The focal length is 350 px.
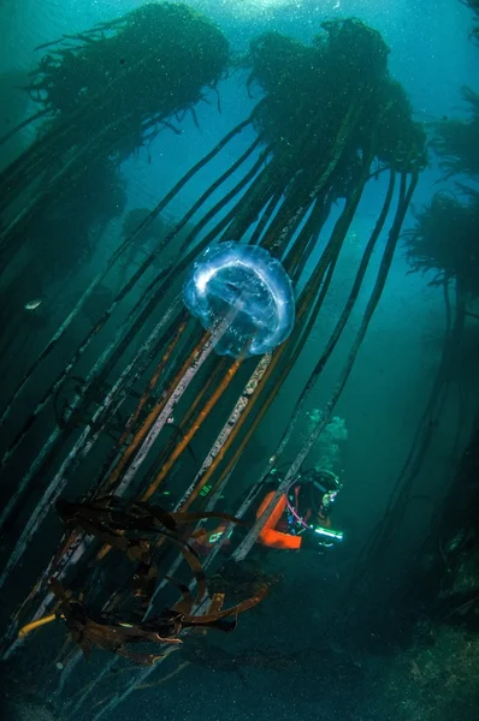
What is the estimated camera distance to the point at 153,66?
6.16 m

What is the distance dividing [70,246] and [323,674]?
13620 millimetres

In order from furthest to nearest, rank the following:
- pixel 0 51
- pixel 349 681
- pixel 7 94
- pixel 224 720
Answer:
pixel 0 51 → pixel 7 94 → pixel 349 681 → pixel 224 720

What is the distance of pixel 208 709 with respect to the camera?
4469 millimetres

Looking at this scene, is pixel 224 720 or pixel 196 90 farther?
pixel 196 90

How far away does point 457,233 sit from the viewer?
29.6 ft

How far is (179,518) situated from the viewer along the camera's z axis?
2.16 m

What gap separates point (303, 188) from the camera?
10.8 ft

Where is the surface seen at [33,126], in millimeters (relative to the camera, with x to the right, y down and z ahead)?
(-17295, -19615, 29109)

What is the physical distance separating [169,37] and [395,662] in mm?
11381

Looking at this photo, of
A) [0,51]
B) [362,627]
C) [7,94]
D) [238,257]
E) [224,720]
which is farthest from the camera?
[0,51]

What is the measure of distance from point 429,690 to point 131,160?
144 ft

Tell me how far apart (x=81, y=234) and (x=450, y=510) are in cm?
1367

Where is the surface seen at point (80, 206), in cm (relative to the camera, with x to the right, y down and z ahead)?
(-547, -530, 1191)

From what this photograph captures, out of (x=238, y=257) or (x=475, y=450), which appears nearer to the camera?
(x=238, y=257)

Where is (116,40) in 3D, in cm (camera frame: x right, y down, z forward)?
(-229, -596, 645)

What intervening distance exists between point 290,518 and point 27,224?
6.23 m

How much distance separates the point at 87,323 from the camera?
53.9ft

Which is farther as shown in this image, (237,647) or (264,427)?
(264,427)

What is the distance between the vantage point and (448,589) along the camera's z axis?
19.0 feet

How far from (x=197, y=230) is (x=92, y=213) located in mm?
10242

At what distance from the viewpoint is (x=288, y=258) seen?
113 inches

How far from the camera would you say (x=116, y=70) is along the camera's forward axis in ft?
21.1
